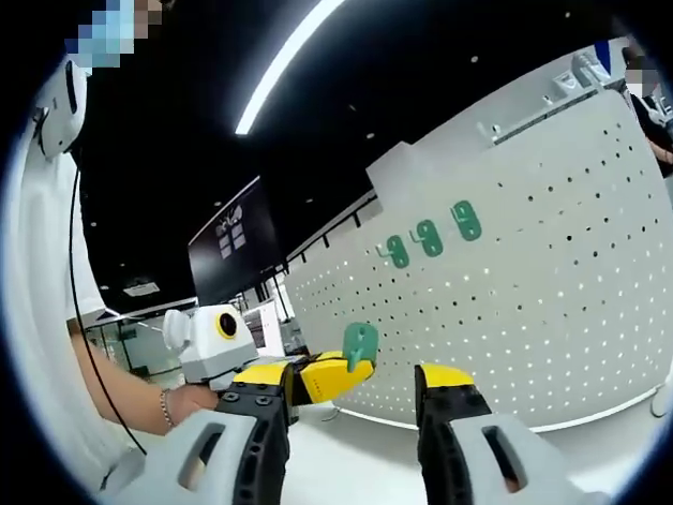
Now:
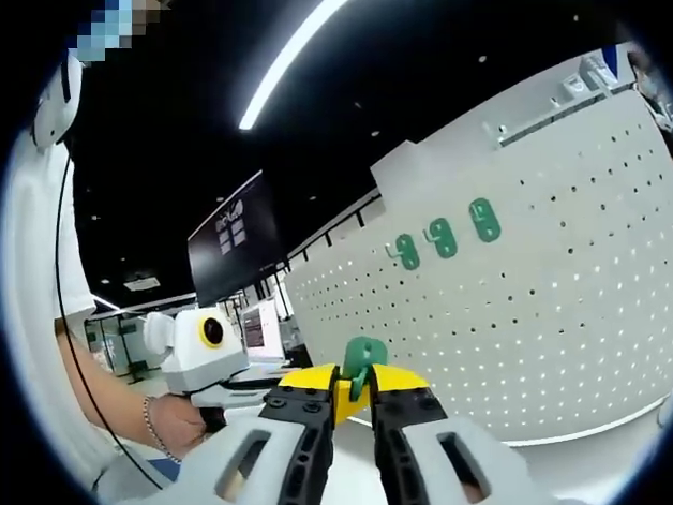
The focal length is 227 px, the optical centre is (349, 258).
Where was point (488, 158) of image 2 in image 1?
[469, 163]
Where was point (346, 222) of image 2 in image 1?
[343, 224]
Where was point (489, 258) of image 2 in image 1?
[472, 256]
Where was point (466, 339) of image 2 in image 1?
[455, 331]
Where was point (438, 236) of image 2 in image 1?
[425, 236]
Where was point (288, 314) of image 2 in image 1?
[288, 317]
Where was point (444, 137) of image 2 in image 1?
[438, 137]
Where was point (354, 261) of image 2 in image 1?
[349, 261]
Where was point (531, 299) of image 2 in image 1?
[513, 293]
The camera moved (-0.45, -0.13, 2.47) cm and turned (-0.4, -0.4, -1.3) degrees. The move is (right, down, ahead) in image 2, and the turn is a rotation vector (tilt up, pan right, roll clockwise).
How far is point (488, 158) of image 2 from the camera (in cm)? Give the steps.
Match in image 1: (469, 163)
Lens distortion: too large to triangulate
Estimated depth ≈ 18.2 cm
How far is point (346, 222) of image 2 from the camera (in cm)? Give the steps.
Match in image 1: (343, 224)
Lens distortion: small
Without the rotation = (343, 224) rotated by (0.4, 0.4, 1.3) degrees = (345, 222)
Shift in x = 345 - 346 = -1 px, too small to triangulate
Estimated depth ≈ 433.2 cm
